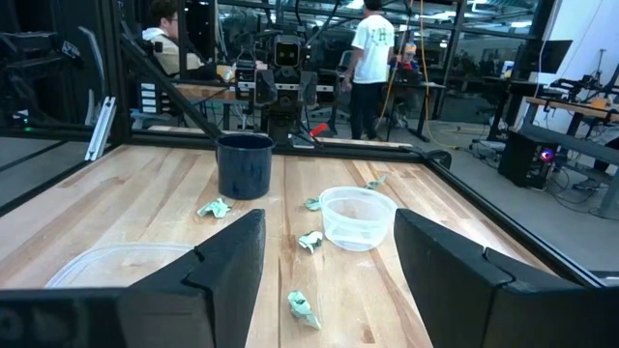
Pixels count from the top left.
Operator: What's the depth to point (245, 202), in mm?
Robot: It's 510 mm away.
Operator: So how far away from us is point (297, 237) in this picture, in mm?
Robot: It's about 433 mm away.
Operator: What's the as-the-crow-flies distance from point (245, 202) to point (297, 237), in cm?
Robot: My estimate is 12.3 cm.
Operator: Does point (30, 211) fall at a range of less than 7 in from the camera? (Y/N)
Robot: N.
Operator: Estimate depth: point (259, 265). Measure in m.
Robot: 0.098 m or so.
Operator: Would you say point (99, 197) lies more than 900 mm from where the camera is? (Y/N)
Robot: N.
